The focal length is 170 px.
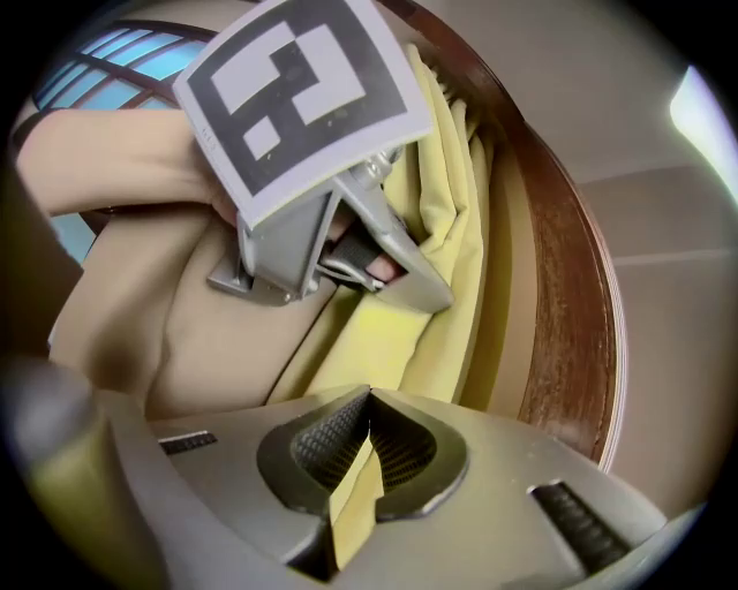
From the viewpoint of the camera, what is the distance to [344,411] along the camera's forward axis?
6.2cm

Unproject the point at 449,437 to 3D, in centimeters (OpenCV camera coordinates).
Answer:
(2.3, 4.2, 4.1)

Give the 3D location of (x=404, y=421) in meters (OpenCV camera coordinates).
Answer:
(0.012, 0.046, 0.056)

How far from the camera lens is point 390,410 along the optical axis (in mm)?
64

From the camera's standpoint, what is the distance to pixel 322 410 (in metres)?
0.058

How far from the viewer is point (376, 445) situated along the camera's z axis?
3.01 inches

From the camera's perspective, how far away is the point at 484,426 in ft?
0.139

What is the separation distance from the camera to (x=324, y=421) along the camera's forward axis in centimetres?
5.2

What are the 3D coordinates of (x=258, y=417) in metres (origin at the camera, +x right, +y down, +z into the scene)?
(-0.040, 0.043, 0.047)

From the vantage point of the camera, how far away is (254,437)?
36mm

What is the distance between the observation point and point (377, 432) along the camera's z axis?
0.244 ft

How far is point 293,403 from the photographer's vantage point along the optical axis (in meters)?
0.061
